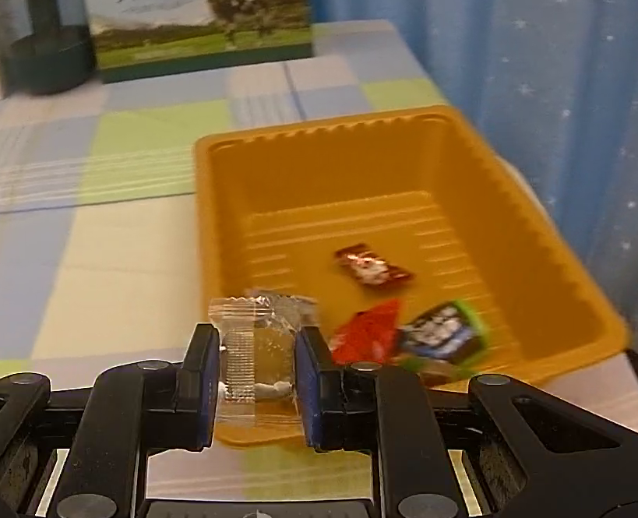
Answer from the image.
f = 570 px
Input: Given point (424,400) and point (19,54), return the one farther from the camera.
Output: I'd go with point (19,54).
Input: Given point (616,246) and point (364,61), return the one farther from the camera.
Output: I'd go with point (616,246).
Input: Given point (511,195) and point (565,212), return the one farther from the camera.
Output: I'd go with point (565,212).
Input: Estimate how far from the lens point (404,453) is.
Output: It's about 2.9 in away.
